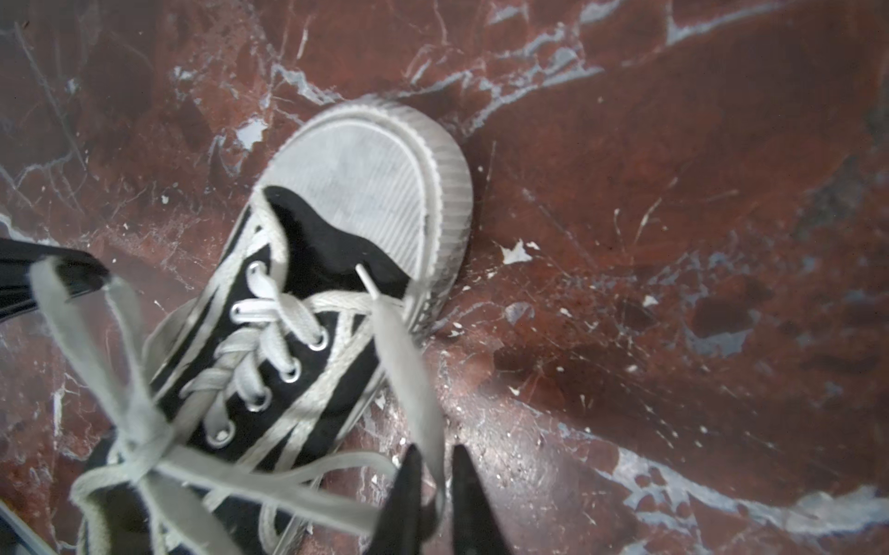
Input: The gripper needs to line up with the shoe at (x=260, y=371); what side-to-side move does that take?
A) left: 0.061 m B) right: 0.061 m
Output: A
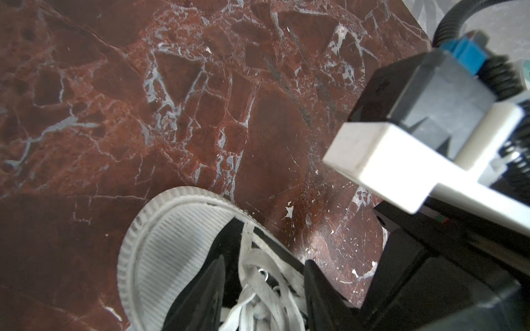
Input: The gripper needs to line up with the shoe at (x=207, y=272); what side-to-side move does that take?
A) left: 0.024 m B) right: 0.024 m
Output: A
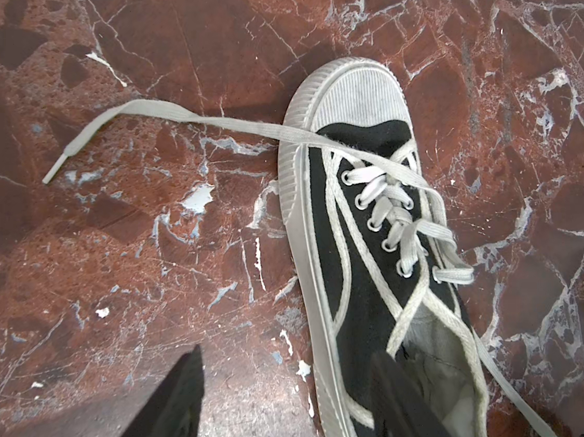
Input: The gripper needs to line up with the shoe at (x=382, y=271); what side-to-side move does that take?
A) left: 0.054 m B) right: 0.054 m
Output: B
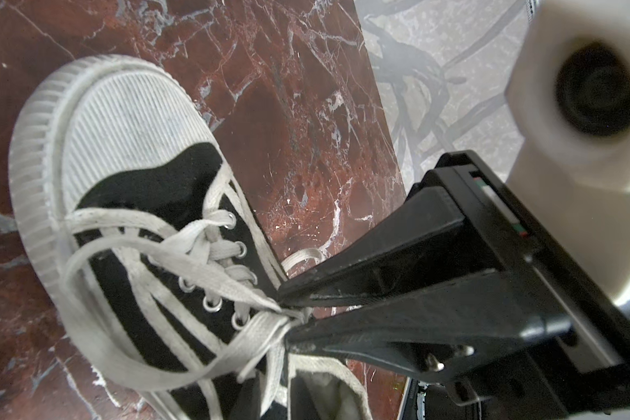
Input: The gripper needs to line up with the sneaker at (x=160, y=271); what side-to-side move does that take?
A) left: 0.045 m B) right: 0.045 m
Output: A
